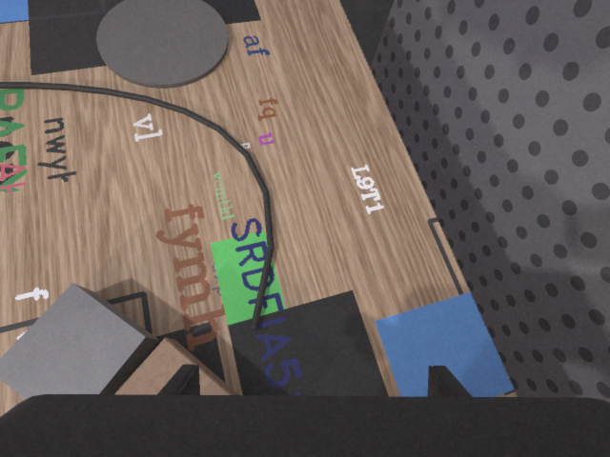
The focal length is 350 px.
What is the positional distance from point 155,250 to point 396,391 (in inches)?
6.62

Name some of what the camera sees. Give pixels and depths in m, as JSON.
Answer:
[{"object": "coaster", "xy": [162, 41], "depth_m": 0.275}, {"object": "block", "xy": [76, 348], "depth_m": 0.173}]

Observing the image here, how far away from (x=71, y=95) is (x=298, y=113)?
16.5 centimetres

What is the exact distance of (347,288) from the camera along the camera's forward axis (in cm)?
22.4

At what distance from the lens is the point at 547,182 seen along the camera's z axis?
13.71 inches

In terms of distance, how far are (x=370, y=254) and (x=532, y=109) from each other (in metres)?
0.251

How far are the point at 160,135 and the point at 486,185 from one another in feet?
1.216

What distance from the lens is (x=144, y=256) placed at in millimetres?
218

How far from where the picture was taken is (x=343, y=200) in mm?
246

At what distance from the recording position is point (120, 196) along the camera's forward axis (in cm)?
23.0

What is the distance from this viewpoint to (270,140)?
25.8 cm

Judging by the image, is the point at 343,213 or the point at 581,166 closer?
the point at 343,213

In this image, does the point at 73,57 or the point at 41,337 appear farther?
the point at 73,57

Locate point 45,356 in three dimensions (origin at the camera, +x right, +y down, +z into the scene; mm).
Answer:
(-126, 62, 170)

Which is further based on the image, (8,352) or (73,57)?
(73,57)

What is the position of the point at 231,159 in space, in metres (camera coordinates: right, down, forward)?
(-0.052, -0.049, 0.249)

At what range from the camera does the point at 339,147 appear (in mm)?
262

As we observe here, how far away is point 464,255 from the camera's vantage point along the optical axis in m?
0.504
